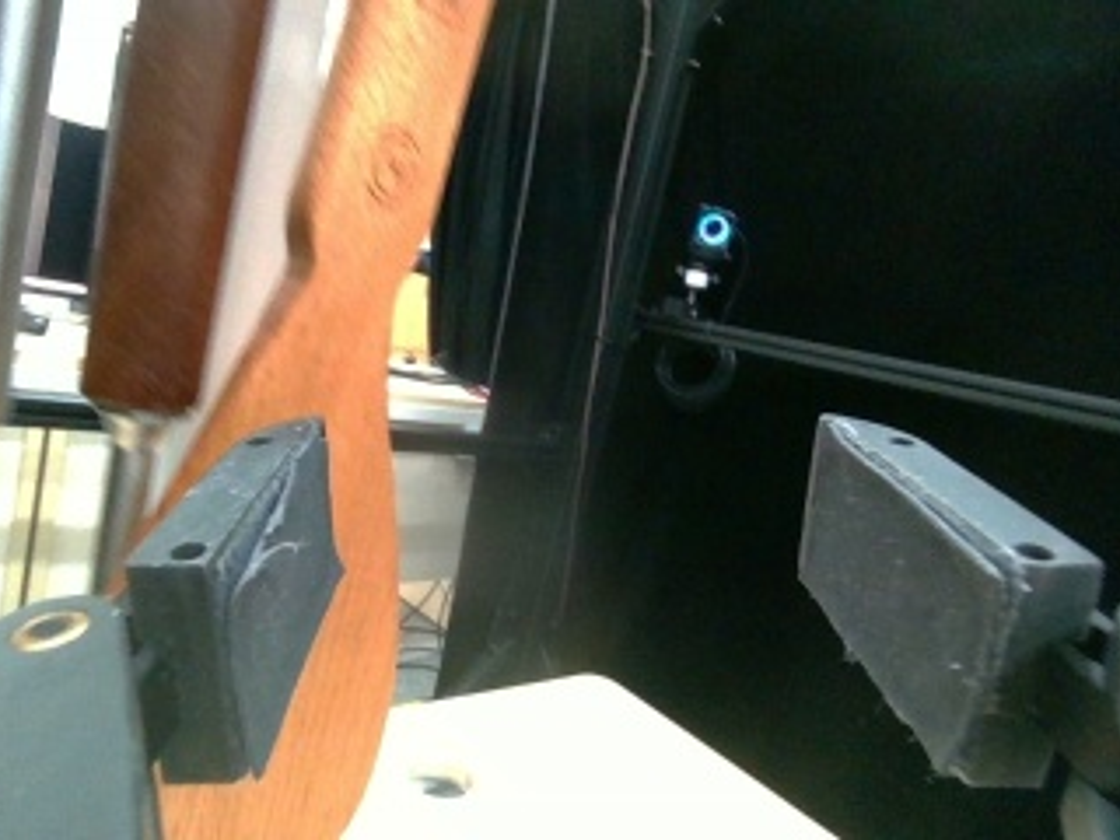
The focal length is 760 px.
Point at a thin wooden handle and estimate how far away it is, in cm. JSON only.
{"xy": [197, 36], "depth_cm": 9.8}
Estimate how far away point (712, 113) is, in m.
1.419
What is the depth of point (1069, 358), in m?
0.993
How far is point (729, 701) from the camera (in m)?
1.359
